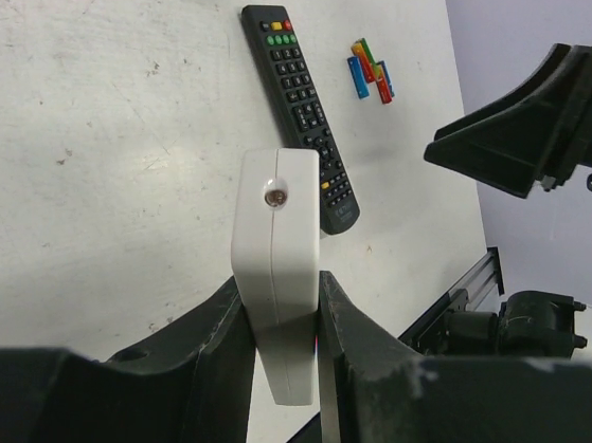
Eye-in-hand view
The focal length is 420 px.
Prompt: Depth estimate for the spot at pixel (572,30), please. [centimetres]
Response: 64.8

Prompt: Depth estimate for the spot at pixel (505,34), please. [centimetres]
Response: 70.3

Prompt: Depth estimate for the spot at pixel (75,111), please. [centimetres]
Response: 20.8

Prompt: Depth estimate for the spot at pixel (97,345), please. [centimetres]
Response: 20.3

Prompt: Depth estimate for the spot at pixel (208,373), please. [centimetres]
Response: 7.0

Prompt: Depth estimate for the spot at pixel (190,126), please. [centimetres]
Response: 26.3

